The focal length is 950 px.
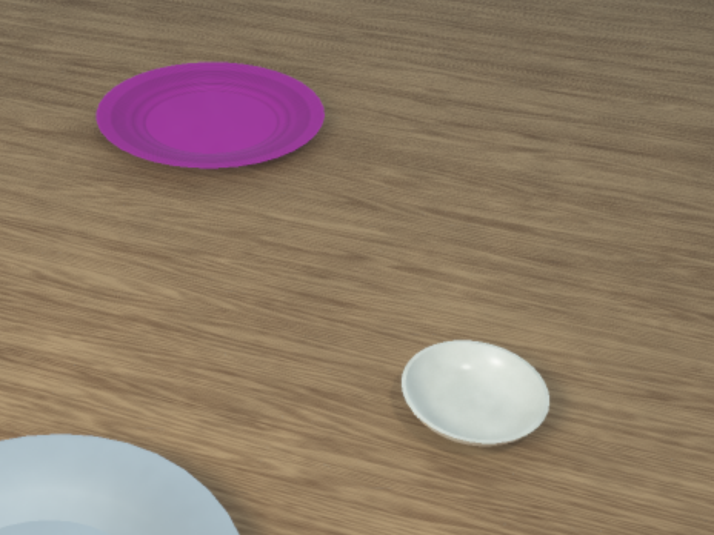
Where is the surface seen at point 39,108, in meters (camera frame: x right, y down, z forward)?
(-0.362, -0.182, 1.061)

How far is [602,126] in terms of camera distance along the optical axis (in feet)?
3.624

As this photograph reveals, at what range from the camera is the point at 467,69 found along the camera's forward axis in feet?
3.965

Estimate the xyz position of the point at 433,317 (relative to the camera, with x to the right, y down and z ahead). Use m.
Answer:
(0.064, 0.042, 0.806)

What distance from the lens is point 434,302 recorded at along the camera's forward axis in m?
0.823

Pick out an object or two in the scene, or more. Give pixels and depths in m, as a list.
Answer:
- bowl (474,392): 0.730 m
- plate (210,114): 1.065 m

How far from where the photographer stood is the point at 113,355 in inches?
29.14

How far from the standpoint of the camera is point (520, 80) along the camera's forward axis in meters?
1.192

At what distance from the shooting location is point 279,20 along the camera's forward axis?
4.279 ft

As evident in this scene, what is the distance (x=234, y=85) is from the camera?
3.669ft

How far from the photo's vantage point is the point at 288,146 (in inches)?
39.09
